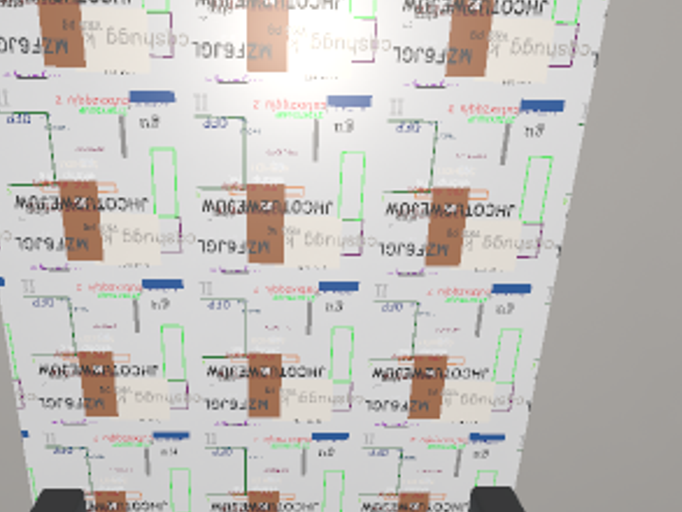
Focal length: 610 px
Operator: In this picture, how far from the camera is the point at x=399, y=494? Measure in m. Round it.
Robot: 0.26 meters
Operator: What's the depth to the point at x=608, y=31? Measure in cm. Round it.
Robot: 22 centimeters
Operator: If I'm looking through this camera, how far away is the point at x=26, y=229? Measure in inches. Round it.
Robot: 8 inches
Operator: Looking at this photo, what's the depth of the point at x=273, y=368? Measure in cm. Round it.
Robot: 24 centimeters
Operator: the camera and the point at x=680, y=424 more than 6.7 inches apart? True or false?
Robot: True
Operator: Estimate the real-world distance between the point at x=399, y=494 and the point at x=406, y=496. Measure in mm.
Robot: 3 millimeters
